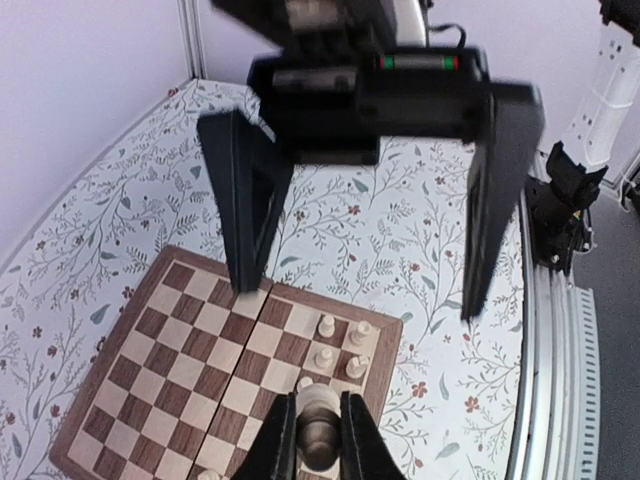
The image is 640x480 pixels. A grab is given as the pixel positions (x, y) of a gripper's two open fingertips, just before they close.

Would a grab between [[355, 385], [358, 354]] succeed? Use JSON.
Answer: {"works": true}

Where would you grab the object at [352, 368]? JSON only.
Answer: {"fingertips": [[353, 354], [356, 386]]}

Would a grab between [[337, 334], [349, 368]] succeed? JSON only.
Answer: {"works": false, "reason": "slips"}

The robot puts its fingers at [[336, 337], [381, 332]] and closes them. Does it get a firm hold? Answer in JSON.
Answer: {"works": true}

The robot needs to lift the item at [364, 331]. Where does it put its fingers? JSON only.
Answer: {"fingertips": [[342, 329], [374, 343]]}

